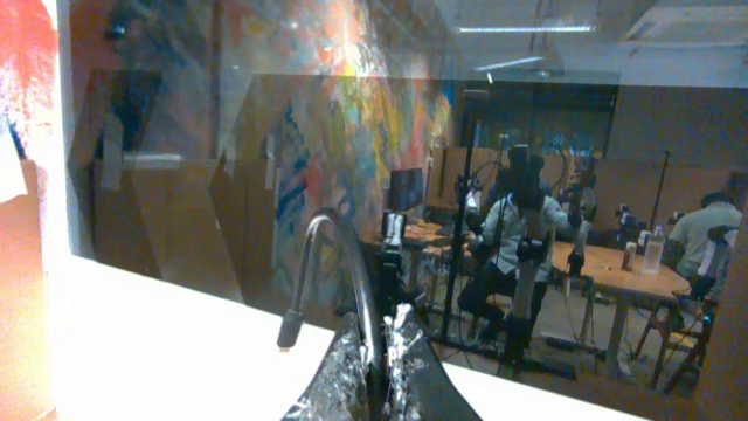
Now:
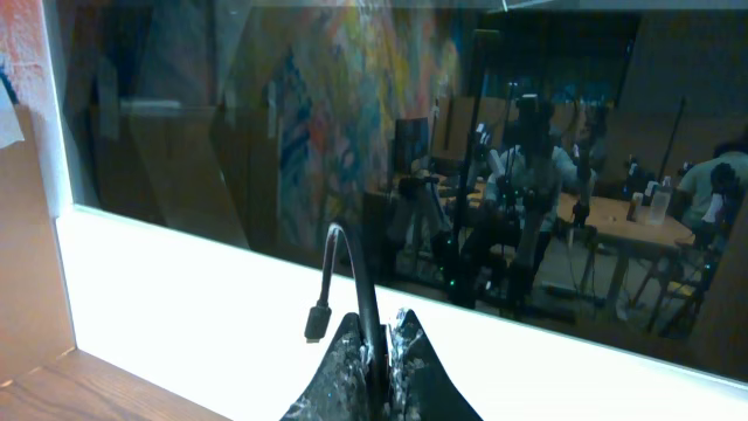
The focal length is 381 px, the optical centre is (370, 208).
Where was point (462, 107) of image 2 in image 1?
[455, 157]
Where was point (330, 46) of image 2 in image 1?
[327, 101]
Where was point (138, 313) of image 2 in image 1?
[125, 369]
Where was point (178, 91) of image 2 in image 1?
[180, 145]
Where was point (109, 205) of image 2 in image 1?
[104, 256]
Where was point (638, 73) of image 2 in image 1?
[621, 126]
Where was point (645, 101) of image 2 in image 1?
[630, 152]
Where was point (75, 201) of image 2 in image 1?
[71, 252]
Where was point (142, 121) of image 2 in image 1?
[143, 172]
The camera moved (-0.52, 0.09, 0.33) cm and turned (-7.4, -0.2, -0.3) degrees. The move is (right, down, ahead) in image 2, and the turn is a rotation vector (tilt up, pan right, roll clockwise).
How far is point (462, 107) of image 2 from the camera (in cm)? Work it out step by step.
Same point in image 1: (455, 157)
Lens distortion: small
With the camera's turn undone = (455, 157) rotated by (7.4, 0.2, 0.3) degrees = (459, 106)
Shift in x = 459 - 462 = -3 px, too small to triangulate
Depth by eye: about 53.8 cm
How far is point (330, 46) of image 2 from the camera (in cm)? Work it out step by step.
Same point in image 1: (327, 101)
Lens distortion: small
With the camera's turn undone = (327, 101) rotated by (7.4, 0.2, 0.3) degrees = (327, 45)
Shift in x = 327 - 330 = -3 px, too small to triangulate
Depth by eye: about 58.2 cm
